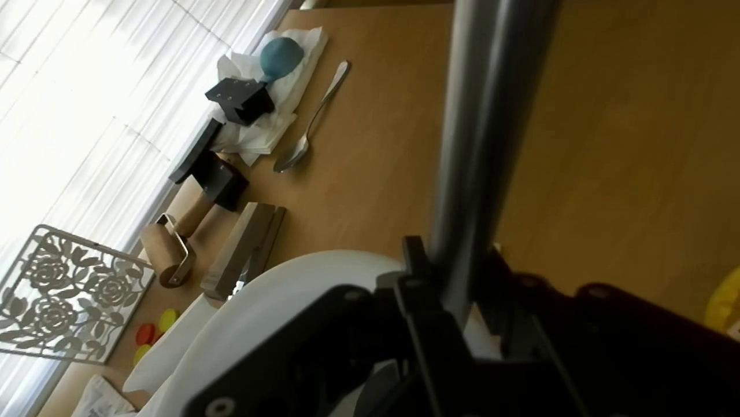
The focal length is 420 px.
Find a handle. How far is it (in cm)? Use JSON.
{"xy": [186, 226], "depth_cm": 64.1}
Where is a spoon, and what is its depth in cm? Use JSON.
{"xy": [286, 161], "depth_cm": 59.2}
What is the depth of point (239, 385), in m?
0.087
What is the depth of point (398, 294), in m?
0.122
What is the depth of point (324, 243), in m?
0.503
